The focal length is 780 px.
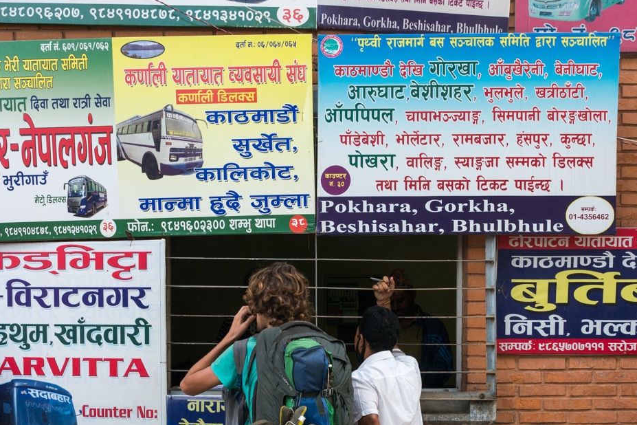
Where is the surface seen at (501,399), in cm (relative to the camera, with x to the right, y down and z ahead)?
(111, 113, 461)

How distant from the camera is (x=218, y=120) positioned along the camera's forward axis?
471 cm

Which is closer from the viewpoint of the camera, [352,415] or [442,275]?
[352,415]

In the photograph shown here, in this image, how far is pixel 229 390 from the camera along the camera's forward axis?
373 centimetres

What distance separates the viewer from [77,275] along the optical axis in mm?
4762

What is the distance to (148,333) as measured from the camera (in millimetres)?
4670

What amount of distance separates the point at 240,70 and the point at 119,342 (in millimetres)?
1778

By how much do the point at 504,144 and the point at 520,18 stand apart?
0.78 meters

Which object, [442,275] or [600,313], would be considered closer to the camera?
[600,313]

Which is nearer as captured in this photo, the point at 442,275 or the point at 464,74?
the point at 464,74

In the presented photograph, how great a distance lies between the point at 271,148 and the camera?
4685 mm

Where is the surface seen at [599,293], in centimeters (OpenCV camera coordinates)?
(170, 49, 463)

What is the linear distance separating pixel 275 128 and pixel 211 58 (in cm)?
57

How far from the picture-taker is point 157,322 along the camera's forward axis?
4676 millimetres

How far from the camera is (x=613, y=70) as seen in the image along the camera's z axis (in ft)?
15.1

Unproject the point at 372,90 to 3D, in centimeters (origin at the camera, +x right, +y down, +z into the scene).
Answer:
(33, -72, 468)

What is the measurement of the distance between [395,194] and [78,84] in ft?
6.60

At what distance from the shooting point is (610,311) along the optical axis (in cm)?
462

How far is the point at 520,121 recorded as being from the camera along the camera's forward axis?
15.2 ft

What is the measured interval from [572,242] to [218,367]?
2295mm

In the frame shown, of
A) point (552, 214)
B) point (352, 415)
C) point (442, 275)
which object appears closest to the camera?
point (352, 415)

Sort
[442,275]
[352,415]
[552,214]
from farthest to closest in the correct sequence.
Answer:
[442,275], [552,214], [352,415]

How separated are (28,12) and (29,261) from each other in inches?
58.8
